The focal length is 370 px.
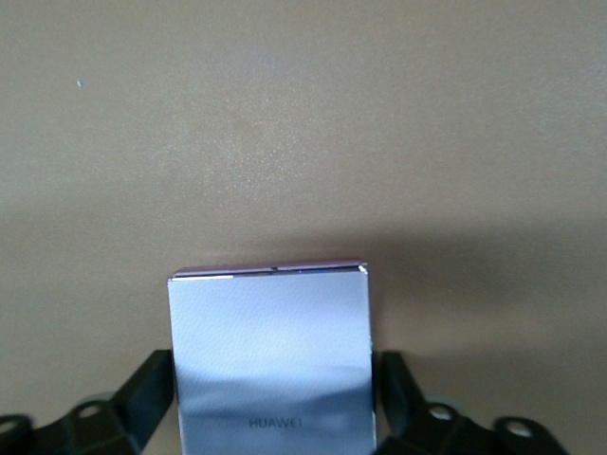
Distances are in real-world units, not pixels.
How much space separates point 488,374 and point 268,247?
101 mm

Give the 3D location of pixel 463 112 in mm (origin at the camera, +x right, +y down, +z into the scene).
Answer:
(60, -44, 138)

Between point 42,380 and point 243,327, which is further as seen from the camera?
point 42,380

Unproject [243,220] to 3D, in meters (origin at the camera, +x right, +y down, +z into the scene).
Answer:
(-0.025, -0.003, 0.149)

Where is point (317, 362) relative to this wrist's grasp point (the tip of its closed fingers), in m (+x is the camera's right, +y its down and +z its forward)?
(0.015, -0.010, -0.027)

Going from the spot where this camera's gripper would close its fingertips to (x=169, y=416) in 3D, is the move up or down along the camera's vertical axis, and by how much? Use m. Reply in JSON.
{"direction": "down", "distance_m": 0.021}

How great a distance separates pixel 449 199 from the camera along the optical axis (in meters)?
0.141

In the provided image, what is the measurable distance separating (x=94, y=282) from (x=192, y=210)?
0.177 ft

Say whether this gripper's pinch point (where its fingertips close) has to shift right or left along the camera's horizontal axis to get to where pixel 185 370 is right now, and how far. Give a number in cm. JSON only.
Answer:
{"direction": "left", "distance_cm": 3.5}

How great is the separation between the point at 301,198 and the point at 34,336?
0.437 feet

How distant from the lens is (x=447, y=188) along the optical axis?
14.1 cm

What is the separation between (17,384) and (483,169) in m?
0.219

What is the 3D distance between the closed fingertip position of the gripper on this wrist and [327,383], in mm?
33

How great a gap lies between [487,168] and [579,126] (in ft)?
0.118

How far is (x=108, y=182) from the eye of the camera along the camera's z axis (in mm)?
153

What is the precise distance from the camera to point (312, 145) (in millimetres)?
145

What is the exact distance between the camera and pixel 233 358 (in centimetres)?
13.8

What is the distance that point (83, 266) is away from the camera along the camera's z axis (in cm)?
15.7

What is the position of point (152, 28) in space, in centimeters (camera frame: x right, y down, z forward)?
(-6.2, -8.1, 14.8)

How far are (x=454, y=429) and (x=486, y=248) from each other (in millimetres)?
69

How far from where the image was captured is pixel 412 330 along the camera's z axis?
0.145m

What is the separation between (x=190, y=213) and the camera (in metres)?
0.151

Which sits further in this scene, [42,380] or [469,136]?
[42,380]

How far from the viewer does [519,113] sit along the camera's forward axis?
0.137 meters

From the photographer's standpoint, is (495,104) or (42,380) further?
(42,380)
